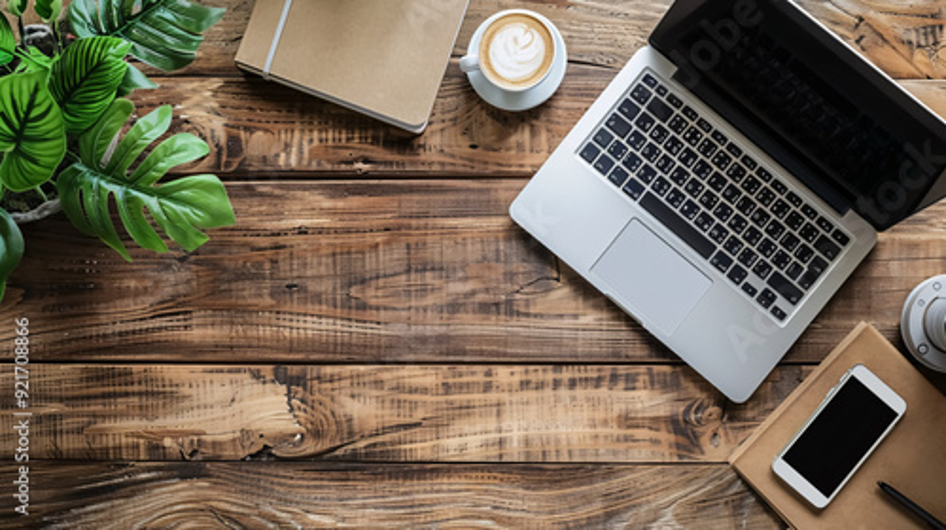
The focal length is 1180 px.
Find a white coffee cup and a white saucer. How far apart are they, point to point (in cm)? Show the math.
White coffee cup: pixel (513, 50), depth: about 123.5 cm
White saucer: pixel (525, 95), depth: about 125.2 cm
Gap across the image: about 4.7 cm
Depth gap = 125.2 - 123.5 = 1.7 cm
Distance = sqrt(gap across the image^2 + depth gap^2) = sqrt(4.7^2 + 1.7^2) = 5.0 cm
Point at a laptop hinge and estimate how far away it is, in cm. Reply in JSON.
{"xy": [772, 146], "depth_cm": 122.1}
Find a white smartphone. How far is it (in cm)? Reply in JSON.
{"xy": [839, 436], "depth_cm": 121.7}
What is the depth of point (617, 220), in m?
1.239
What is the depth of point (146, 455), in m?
1.264
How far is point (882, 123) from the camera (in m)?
1.106
